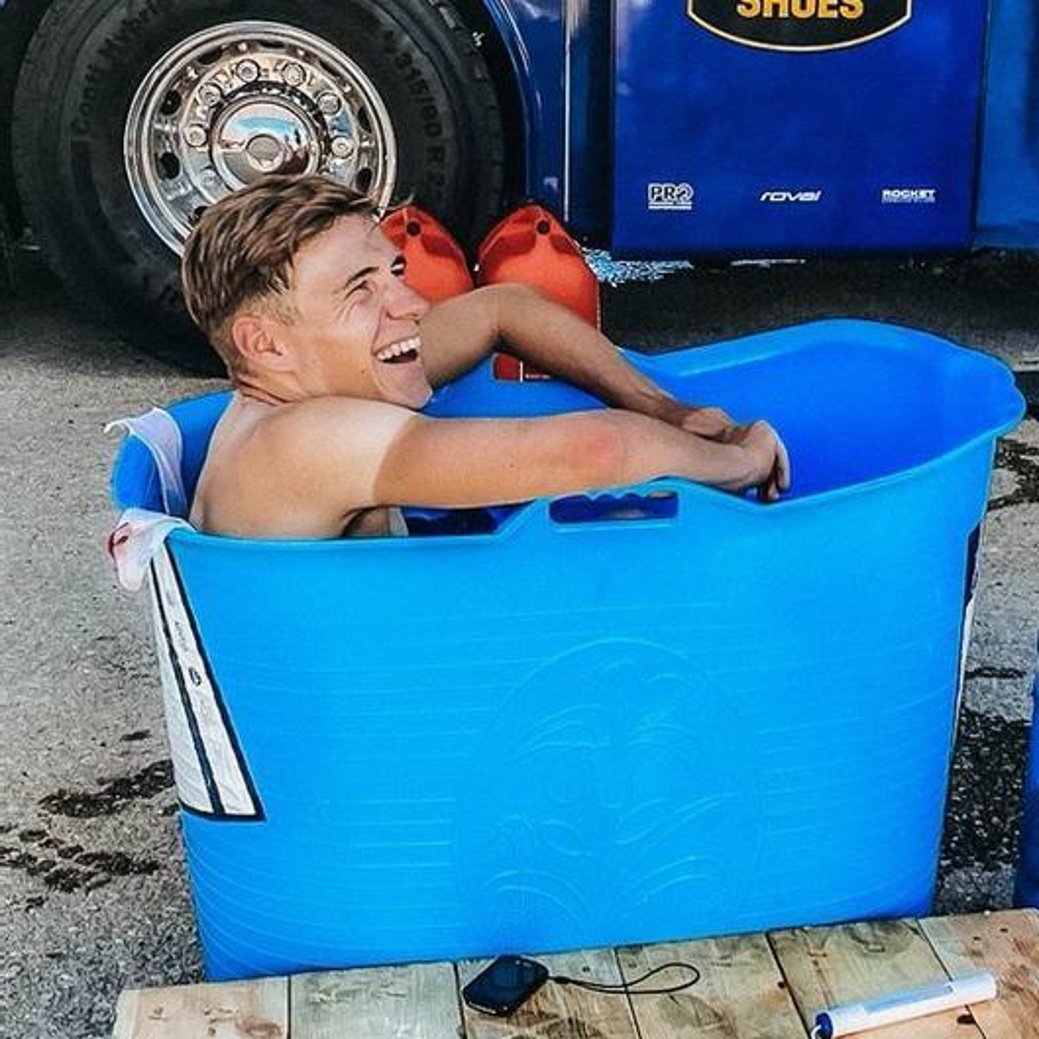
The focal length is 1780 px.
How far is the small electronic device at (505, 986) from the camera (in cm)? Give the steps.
Edge pixels: (478, 1012), (535, 960)
Physical size ≈ 8.2 cm
Size in pixels = √((535 − 478)² + (1012 − 960)²) = 77 px
Distance = focal length × physical size / size in pixels = 1780 × 8.2 / 77 = 189.6 cm
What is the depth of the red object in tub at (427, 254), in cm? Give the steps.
Edge pixels: (404, 205), (451, 298)
Physical size ≈ 18.0 cm
Size in pixels = √((451 − 404)² + (298 − 205)²) = 104 px
Distance = focal length × physical size / size in pixels = 1780 × 18.0 / 104 = 308.1 cm
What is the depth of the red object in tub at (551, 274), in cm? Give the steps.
Edge pixels: (534, 204), (534, 380)
Physical size ≈ 30.8 cm
Size in pixels = 380 − 204 = 176 px
Distance = focal length × physical size / size in pixels = 1780 × 30.8 / 176 = 311.5 cm
